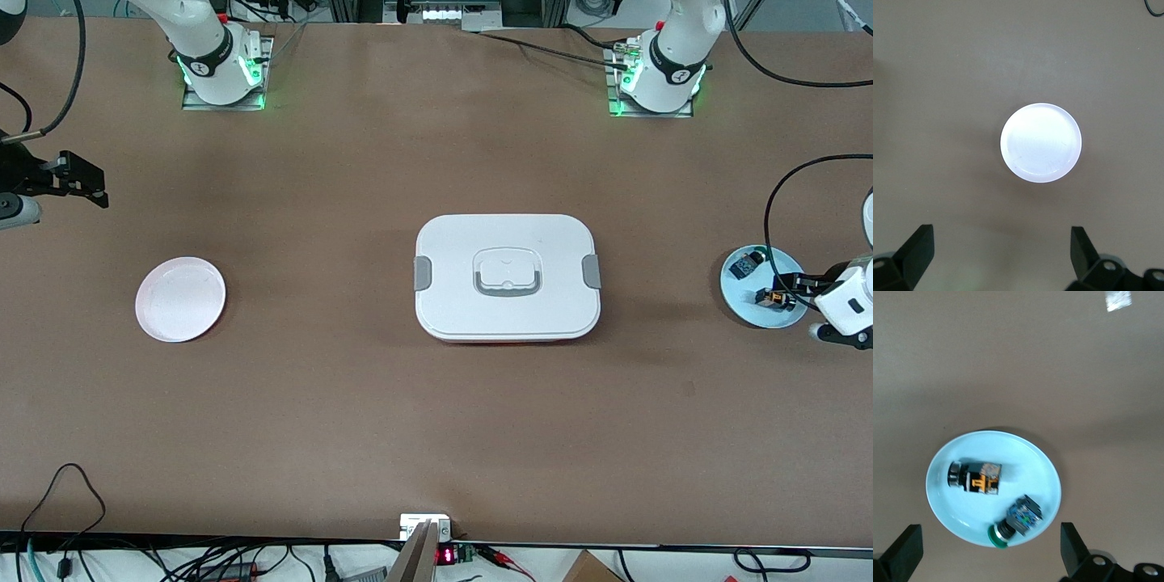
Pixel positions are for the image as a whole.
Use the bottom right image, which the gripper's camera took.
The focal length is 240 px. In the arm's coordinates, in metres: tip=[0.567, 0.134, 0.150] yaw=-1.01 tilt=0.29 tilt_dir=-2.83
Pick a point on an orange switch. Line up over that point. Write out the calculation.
Orange switch: pixel (975, 476)
Where the gripper would land: (1008, 444)
Offset right in the image ≈ -0.039 m
Offset up in the image ≈ -0.032 m
Image right, in the arm's axes = (cos(yaw), sin(yaw)) = (cos(-1.01), sin(-1.01)) = (0.532, -0.847)
Image up, in the arm's axes = (-sin(yaw), cos(yaw)) = (0.847, 0.532)
Move = offset right × image right + offset up × image up = -0.039 × (0.532, -0.847) + (-0.032) × (0.847, 0.532) = (-0.048, 0.016) m
Goal = tip + move = (0.567, 0.134) + (-0.048, 0.016) = (0.519, 0.150) m
Distance to move = √((-0.048)² + 0.016²) = 0.051 m
Lined up before the move (within 0.02 m)? 0.051 ≥ 0.02, so no
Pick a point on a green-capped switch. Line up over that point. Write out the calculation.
Green-capped switch: pixel (1017, 520)
Where the gripper would land: (1008, 444)
Offset right in the image ≈ 0.014 m
Offset up in the image ≈ -0.101 m
Image right, in the arm's axes = (cos(yaw), sin(yaw)) = (cos(-1.01), sin(-1.01)) = (0.532, -0.847)
Image up, in the arm's axes = (-sin(yaw), cos(yaw)) = (0.847, 0.532)
Move = offset right × image right + offset up × image up = 0.014 × (0.532, -0.847) + (-0.101) × (0.847, 0.532) = (-0.078, -0.066) m
Goal = tip + move = (0.567, 0.134) + (-0.078, -0.066) = (0.489, 0.068) m
Distance to move = √((-0.078)² + (-0.066)²) = 0.102 m
Lined up before the move (within 0.02 m)? 0.102 ≥ 0.02, so no
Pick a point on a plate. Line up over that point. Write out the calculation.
Plate: pixel (964, 513)
Where the gripper would land: (1008, 444)
Offset right in the image ≈ -0.067 m
Offset up in the image ≈ -0.110 m
Image right, in the arm's axes = (cos(yaw), sin(yaw)) = (cos(-1.01), sin(-1.01)) = (0.532, -0.847)
Image up, in the arm's axes = (-sin(yaw), cos(yaw)) = (0.847, 0.532)
Move = offset right × image right + offset up × image up = -0.067 × (0.532, -0.847) + (-0.110) × (0.847, 0.532) = (-0.129, -0.002) m
Goal = tip + move = (0.567, 0.134) + (-0.129, -0.002) = (0.438, 0.132) m
Distance to move = √((-0.129)² + (-0.002)²) = 0.129 m
Lined up before the move (within 0.02 m)? 0.129 ≥ 0.02, so no
